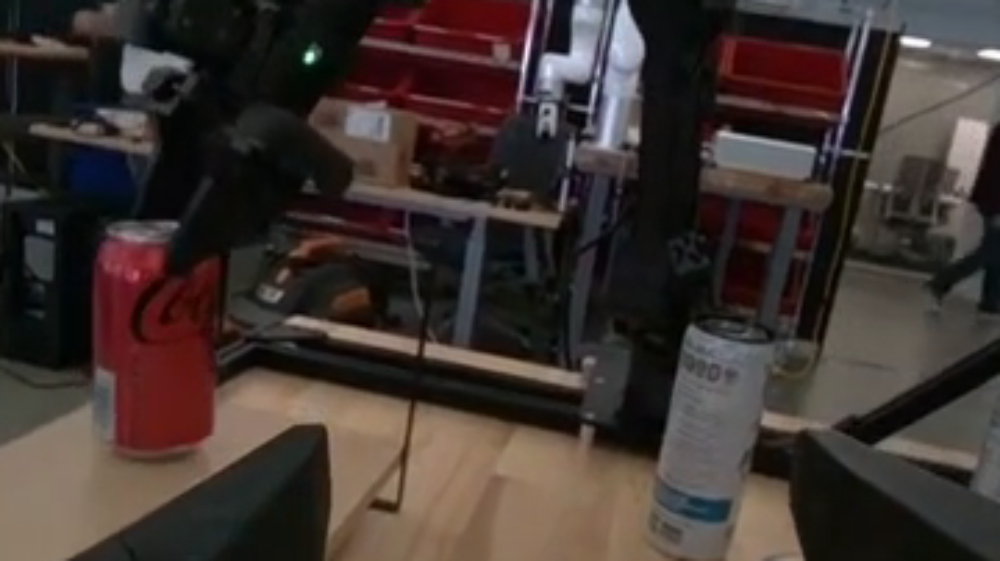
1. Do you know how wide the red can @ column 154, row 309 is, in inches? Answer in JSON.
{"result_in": 2.4}
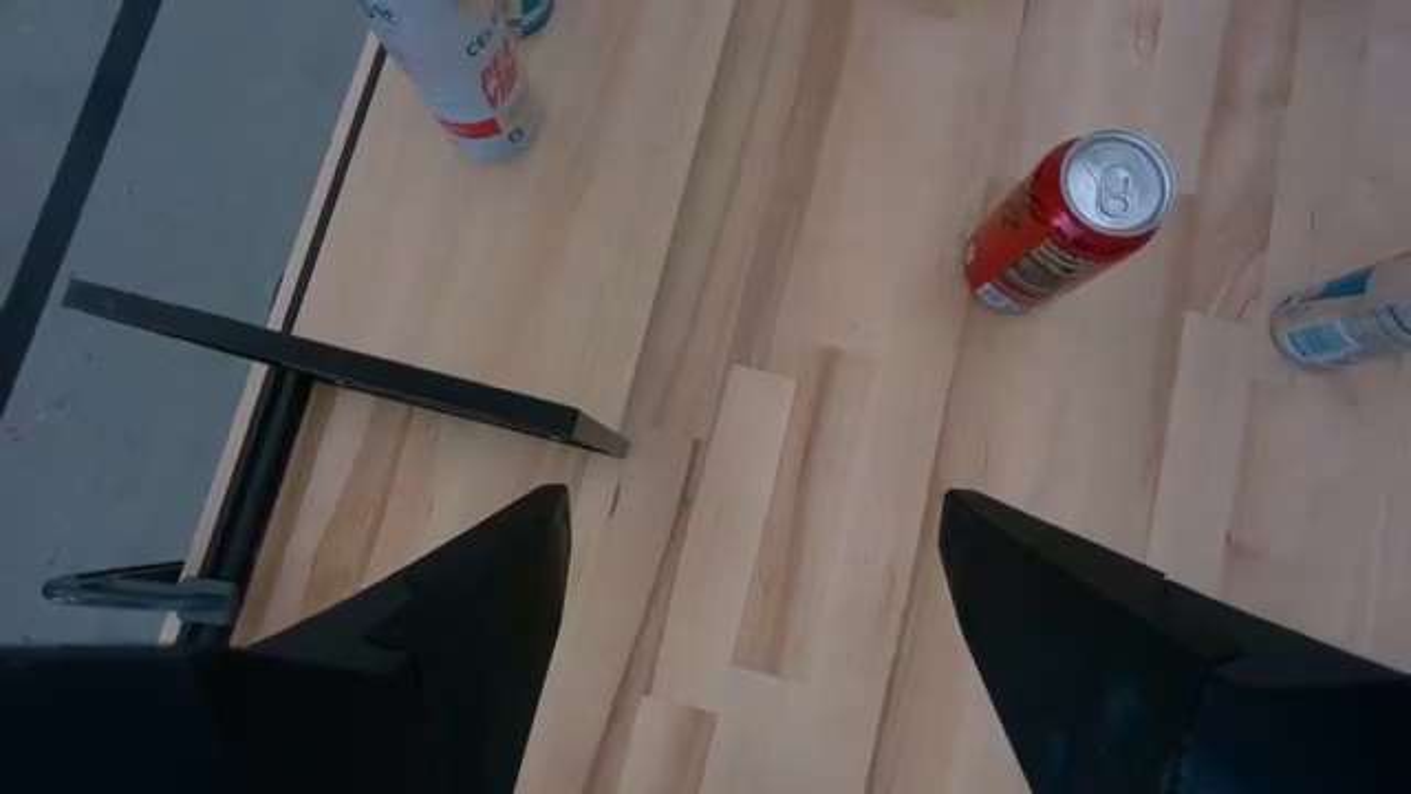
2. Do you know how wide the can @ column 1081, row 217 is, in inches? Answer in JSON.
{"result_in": 2.4}
